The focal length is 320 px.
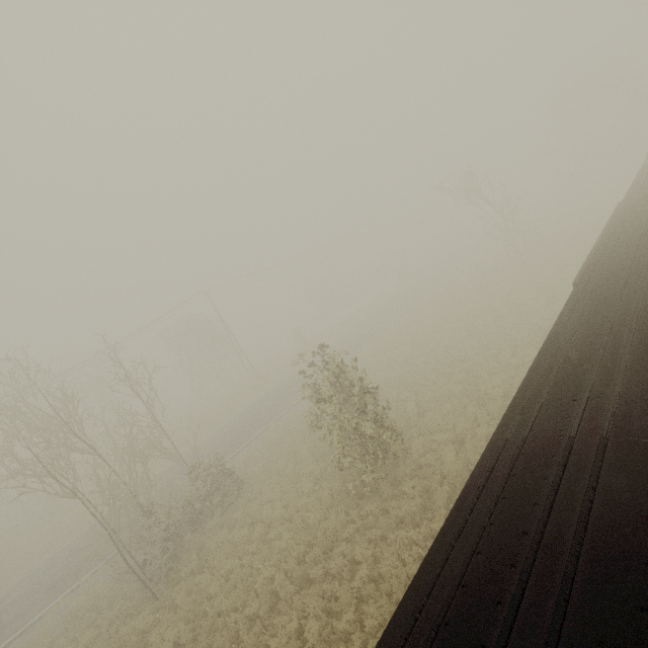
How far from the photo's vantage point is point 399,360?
72.9 feet

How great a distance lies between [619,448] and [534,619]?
186 centimetres

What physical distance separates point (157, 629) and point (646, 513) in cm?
1526

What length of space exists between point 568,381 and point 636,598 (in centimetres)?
291

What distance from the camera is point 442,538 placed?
350cm

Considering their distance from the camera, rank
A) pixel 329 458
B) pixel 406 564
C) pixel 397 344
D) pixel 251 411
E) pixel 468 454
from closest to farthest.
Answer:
1. pixel 406 564
2. pixel 468 454
3. pixel 329 458
4. pixel 397 344
5. pixel 251 411

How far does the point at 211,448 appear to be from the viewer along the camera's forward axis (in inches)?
974

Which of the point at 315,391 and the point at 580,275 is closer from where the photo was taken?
the point at 580,275

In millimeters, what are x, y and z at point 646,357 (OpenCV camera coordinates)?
(4071, 428, 4090)

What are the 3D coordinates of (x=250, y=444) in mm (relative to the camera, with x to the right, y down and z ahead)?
(-5041, 8309, 22250)

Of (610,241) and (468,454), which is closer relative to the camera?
(610,241)

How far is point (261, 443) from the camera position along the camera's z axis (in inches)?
848

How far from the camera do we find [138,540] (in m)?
13.9

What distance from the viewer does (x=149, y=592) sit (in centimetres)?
1327

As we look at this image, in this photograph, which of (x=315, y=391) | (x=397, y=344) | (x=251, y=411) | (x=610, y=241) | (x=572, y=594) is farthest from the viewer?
(x=251, y=411)

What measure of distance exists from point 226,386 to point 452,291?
30174mm

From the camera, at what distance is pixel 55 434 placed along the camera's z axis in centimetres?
1426

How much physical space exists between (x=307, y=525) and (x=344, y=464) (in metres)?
2.99

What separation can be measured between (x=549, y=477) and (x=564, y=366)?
89.2 inches

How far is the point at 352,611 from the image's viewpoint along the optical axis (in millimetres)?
8422

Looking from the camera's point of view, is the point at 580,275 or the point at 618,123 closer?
the point at 580,275

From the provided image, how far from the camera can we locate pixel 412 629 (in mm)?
2834

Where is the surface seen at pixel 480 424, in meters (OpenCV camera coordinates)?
(6.28, 4.05, 13.02)
